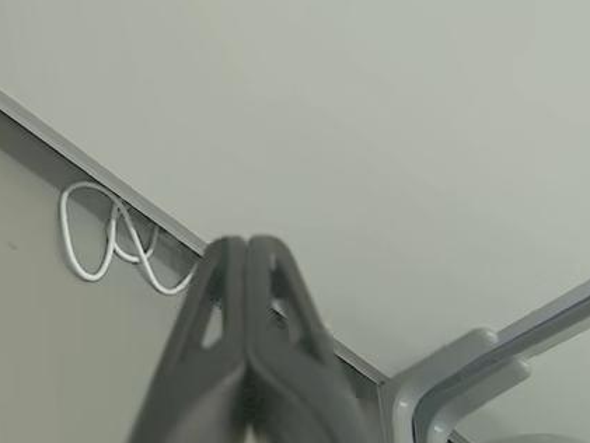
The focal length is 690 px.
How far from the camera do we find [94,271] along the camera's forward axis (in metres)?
0.790

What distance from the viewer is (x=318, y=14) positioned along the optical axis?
0.677 m

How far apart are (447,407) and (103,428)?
0.535m

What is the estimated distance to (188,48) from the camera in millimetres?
701

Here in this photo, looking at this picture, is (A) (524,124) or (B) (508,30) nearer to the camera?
(B) (508,30)

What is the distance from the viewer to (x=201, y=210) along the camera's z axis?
2.706 ft

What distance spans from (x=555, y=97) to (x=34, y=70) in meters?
0.554

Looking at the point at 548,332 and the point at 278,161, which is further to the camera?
the point at 548,332

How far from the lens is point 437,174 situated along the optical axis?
78.5 centimetres

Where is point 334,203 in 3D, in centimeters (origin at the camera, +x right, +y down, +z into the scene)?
(4.7, -2.1, 81.5)

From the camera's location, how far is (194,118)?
749 millimetres

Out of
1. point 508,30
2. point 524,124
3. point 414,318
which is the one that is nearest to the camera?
point 508,30

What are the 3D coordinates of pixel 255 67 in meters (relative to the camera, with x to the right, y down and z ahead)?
(-0.040, -0.161, 0.713)

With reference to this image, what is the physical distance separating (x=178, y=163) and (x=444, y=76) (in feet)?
1.016

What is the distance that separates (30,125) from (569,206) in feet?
2.053

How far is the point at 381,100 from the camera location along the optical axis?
73.2 centimetres

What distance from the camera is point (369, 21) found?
681 mm

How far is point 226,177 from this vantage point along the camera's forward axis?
31.25 inches

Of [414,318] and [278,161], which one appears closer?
[278,161]

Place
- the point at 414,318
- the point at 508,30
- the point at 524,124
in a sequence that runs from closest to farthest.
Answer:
1. the point at 508,30
2. the point at 524,124
3. the point at 414,318

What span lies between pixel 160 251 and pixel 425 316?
1.185ft

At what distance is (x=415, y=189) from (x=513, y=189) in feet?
0.366

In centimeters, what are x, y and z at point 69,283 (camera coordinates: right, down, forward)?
(-25.0, 7.0, 75.4)
